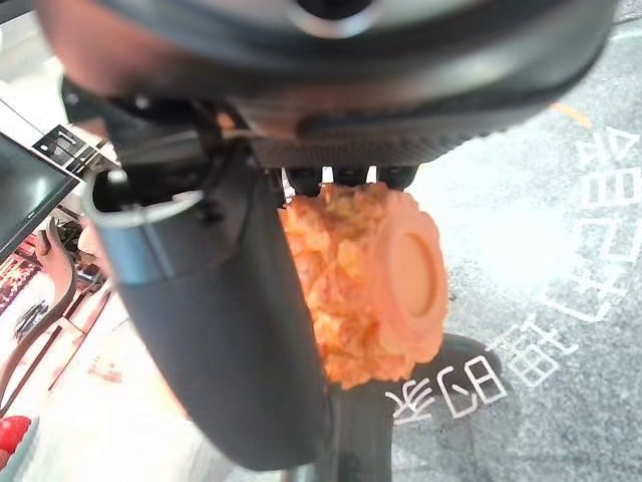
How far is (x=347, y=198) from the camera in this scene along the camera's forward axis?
4.44 inches

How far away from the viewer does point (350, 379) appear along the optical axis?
0.331 ft

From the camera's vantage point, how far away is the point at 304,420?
8.1cm

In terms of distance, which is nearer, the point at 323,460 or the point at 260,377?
the point at 260,377

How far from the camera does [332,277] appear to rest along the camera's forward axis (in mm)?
100

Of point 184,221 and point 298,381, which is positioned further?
point 298,381

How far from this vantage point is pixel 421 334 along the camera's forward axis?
112mm

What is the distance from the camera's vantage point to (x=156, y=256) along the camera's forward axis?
0.164 feet

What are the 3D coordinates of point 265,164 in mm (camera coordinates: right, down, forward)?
(-15, -23, 80)

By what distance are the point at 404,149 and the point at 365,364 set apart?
6.9 cm

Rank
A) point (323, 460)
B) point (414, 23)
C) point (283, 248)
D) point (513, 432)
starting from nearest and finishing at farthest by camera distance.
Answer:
1. point (414, 23)
2. point (283, 248)
3. point (323, 460)
4. point (513, 432)

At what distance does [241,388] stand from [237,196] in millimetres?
42

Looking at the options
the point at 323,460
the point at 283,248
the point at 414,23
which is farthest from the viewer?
the point at 323,460

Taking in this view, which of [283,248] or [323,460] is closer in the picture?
[283,248]

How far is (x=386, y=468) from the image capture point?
115 millimetres

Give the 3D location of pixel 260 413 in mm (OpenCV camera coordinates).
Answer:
(-14, 38, 71)

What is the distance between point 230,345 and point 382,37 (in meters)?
0.06

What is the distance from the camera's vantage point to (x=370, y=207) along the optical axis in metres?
0.11

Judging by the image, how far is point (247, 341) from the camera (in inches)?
2.40

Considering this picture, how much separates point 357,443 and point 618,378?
153mm

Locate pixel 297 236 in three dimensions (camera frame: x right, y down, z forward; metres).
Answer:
(-0.008, -0.006, 0.108)

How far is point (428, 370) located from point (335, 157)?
16.3 cm

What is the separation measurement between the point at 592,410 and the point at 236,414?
192 mm
